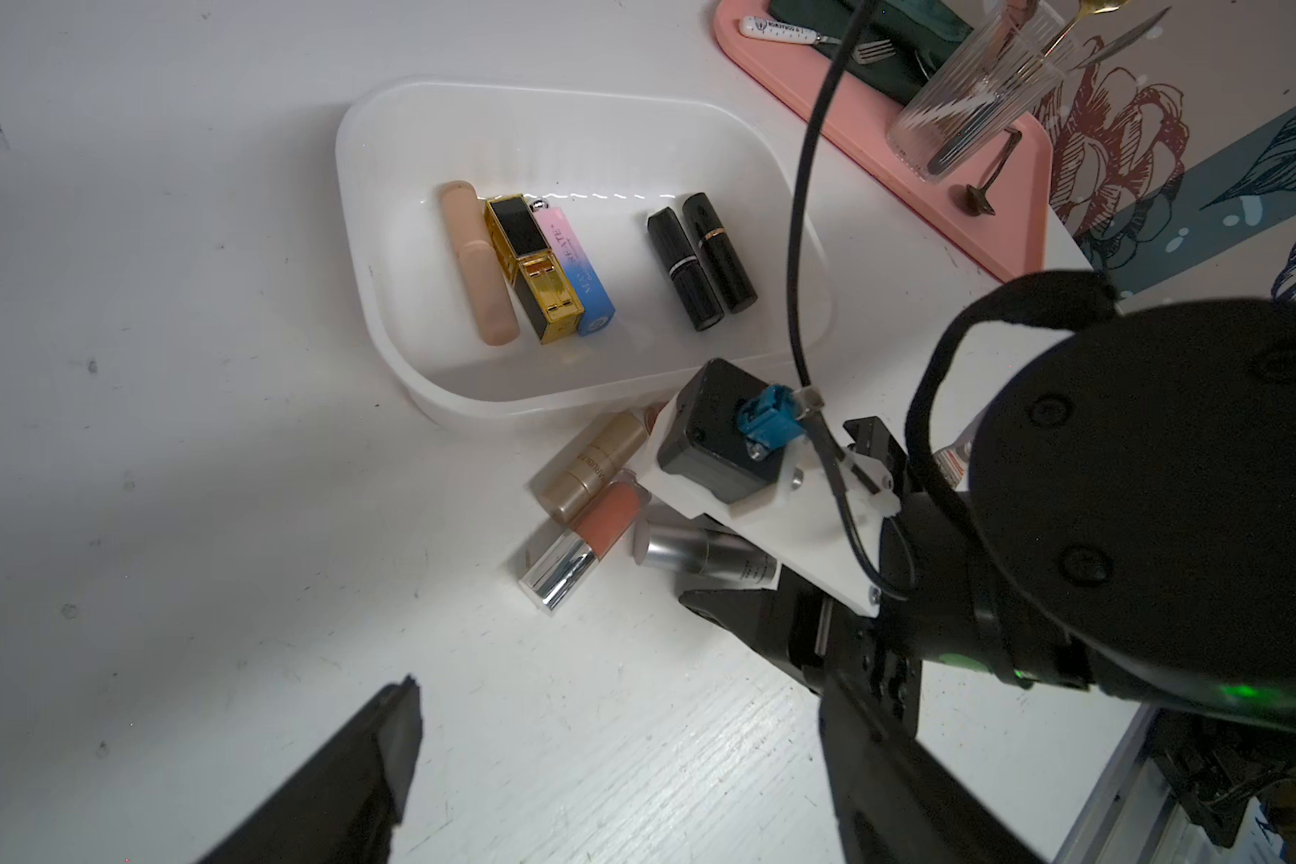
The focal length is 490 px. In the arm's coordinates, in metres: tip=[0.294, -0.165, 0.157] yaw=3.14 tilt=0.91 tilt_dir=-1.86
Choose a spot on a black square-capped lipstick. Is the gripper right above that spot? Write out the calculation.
Black square-capped lipstick: at (704, 224)
Where the gripper would land: (514, 666)
Gap right in the picture ≈ 0.103 m
Gap up in the picture ≈ 0.249 m
Picture right, in the arm's axes = (cos(yaw), sin(yaw)) = (cos(3.14), sin(3.14)) = (-1.000, 0.002)
Picture up, in the arm's axes = (-sin(yaw), cos(yaw)) = (-0.002, -1.000)
Move = gap right × picture right + gap up × picture up = 0.103 × (-1.000, 0.002) + 0.249 × (-0.002, -1.000) = (-0.103, -0.249) m
Target = tip + move = (0.294, -0.165) + (-0.103, -0.249) = (0.191, -0.414) m
Distance to move = √((-0.103)² + (-0.249)²) = 0.269 m
Lined up (within 0.02 m)? 0.269 ≥ 0.02, so no
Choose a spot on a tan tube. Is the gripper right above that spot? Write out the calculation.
Tan tube: at (463, 209)
Where the gripper would land: (514, 666)
Gap right in the picture ≈ -0.048 m
Gap up in the picture ≈ 0.214 m
Picture right, in the arm's axes = (cos(yaw), sin(yaw)) = (cos(3.14), sin(3.14)) = (-1.000, 0.002)
Picture up, in the arm's axes = (-sin(yaw), cos(yaw)) = (-0.002, -1.000)
Move = gap right × picture right + gap up × picture up = -0.048 × (-1.000, 0.002) + 0.214 × (-0.002, -1.000) = (0.048, -0.214) m
Target = tip + move = (0.294, -0.165) + (0.048, -0.214) = (0.342, -0.379) m
Distance to move = √(0.048² + (-0.214)²) = 0.219 m
Lined up (within 0.02 m)? 0.219 ≥ 0.02, so no
